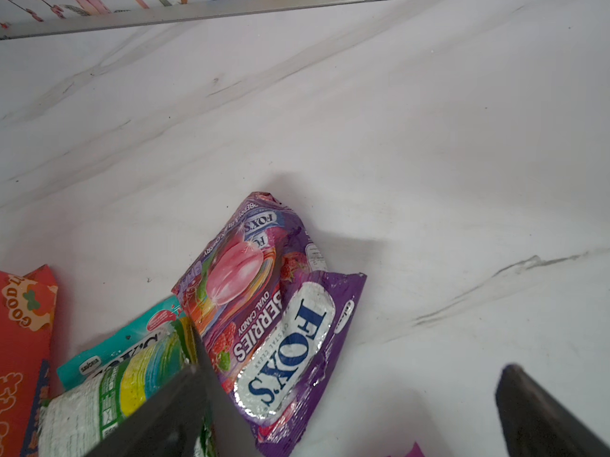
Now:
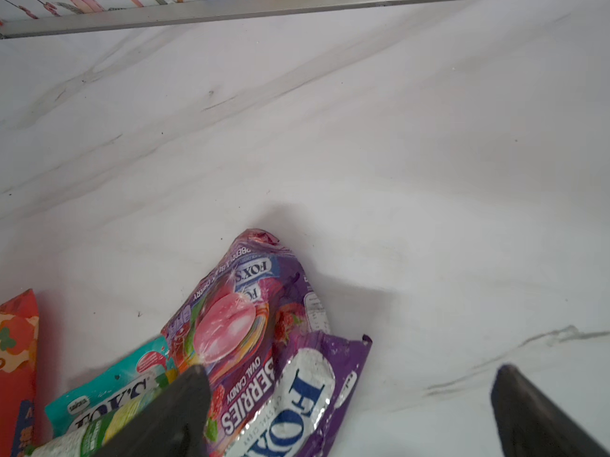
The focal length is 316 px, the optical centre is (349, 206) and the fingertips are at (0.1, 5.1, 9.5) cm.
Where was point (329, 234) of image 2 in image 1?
[326, 195]
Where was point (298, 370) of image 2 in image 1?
[303, 300]
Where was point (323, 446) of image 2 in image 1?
[325, 370]
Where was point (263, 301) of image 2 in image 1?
[270, 246]
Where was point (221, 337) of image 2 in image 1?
[231, 281]
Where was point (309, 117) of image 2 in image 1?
[306, 98]
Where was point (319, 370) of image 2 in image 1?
[321, 299]
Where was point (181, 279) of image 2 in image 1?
[188, 247]
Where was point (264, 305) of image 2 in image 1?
[271, 249]
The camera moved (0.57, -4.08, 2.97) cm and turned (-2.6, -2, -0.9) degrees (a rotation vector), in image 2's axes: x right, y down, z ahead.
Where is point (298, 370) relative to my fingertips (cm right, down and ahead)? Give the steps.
Same point in image 1: (303, 300)
Lens distortion: small
With the camera's turn undone = (303, 300) rotated by (2.6, 2, 0.9) degrees = (313, 284)
Shift in y = 284 − 370 = -86 px
Pixels from centre = 284 − 206 = 78 px
Depth = (focal length × move down − pixels from centre × move ahead) ÷ shift = (316 × (-4.08) − 78 × 2.97) ÷ (-86) = (-1289.28 − 231.66) ÷ (-86) = -1520.94 ÷ (-86) = 17.7 cm
Right of the camera ≈ -2.8 cm
Down from the camera ≈ 8.6 cm
Offset = (right, down, depth) − fingertips = (-2.8, 8.6, 17.7) − (0.1, 5.1, 9.5) = (-2.9, 3.5, 8.2) cm
Between the fingers? no
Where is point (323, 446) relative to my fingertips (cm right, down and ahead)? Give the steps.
Same point in image 1: (325, 370)
Lens distortion: small
With the camera's turn undone = (325, 370) rotated by (2.6, 2, 0.9) degrees = (334, 352)
Shift in y = 352 − 446 = -94 px
Pixels from centre = 352 − 206 = 146 px
Depth = (focal length × move down − pixels from centre × move ahead) ÷ shift = (316 × (-4.08) − 146 × 2.97) ÷ (-94) = (-1289.28 − 433.62) ÷ (-94) = -1722.9 ÷ (-94) = 18.3 cm
Right of the camera ≈ -1.5 cm
Down from the camera ≈ 13.0 cm
Offset = (right, down, depth) − fingertips = (-1.5, 13.0, 18.3) − (0.1, 5.1, 9.5) = (-1.6, 7.9, 8.8) cm
Between the fingers? no
